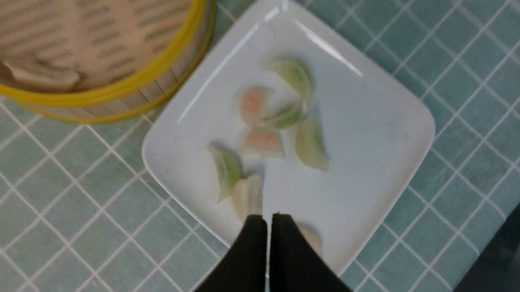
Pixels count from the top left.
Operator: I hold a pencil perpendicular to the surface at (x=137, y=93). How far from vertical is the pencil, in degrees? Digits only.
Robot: 90
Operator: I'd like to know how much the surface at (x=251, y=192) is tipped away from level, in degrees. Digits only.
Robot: 5
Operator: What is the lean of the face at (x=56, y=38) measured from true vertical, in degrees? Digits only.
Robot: 86
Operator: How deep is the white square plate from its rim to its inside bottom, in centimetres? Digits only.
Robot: 1.8
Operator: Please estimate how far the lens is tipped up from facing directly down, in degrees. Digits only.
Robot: 9
